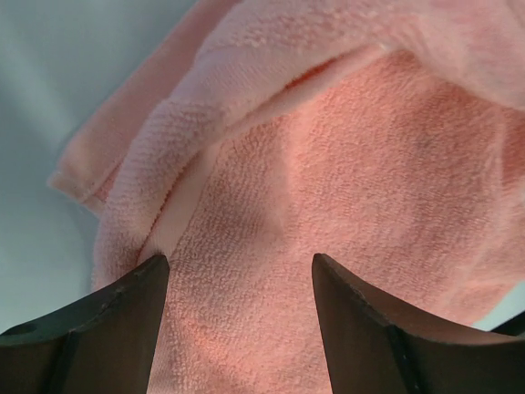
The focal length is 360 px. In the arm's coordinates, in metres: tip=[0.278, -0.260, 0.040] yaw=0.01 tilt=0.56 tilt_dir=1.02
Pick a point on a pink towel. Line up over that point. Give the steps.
Pink towel: pixel (331, 173)
Where the gripper would land: (228, 247)
Gap right in the image ≈ 0.052 m
Gap up in the image ≈ 0.029 m
Image right, in the arm's axes = (cos(yaw), sin(yaw)) = (cos(0.01), sin(0.01)) = (1.000, 0.010)
Image up, in the arm's axes = (-sin(yaw), cos(yaw)) = (-0.010, 1.000)
Move = gap right × image right + gap up × image up = 0.052 × (1.000, 0.010) + 0.029 × (-0.010, 1.000) = (0.052, 0.030) m
Target = tip + move = (0.278, -0.260) + (0.052, 0.030) = (0.330, -0.230) m
Distance to move = √(0.052² + 0.030²) = 0.060 m
Lined up already (within 0.02 m)? 0.060 ≥ 0.02, so no
